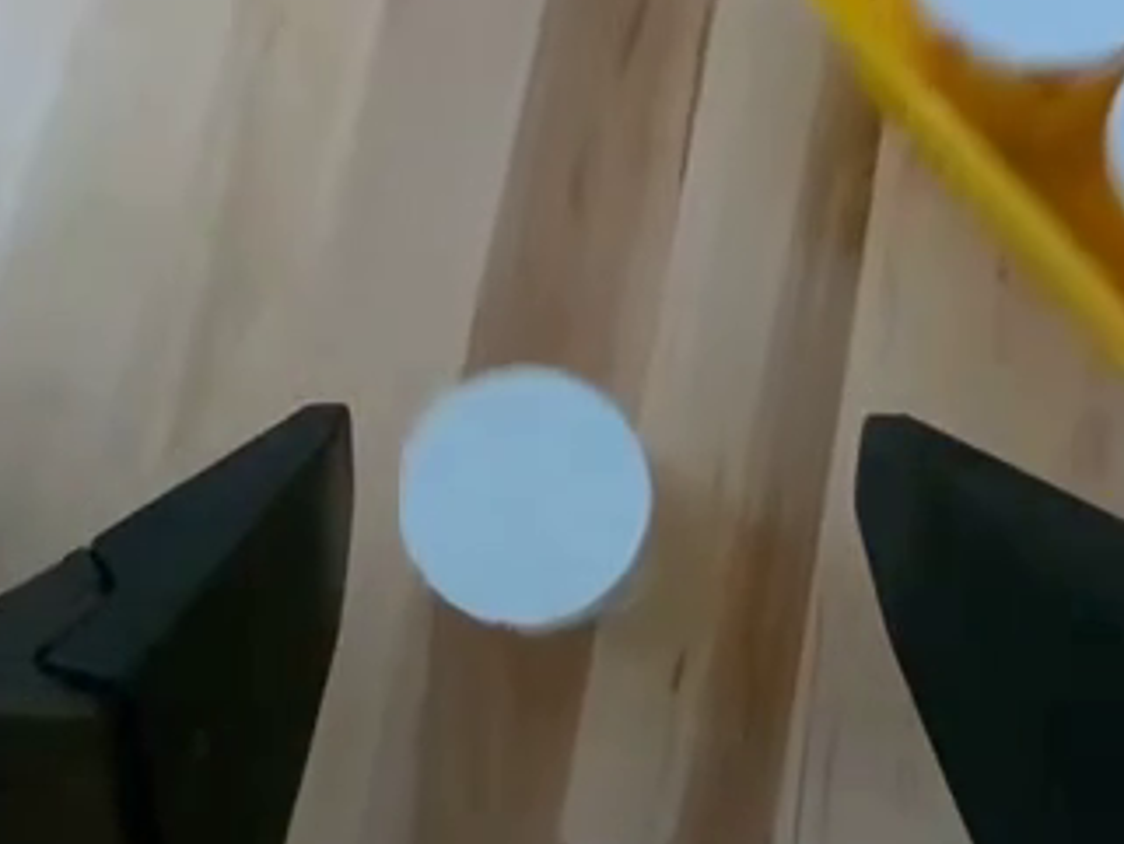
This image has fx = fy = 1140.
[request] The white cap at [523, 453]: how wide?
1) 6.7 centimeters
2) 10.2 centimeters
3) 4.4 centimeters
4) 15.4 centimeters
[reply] 3)
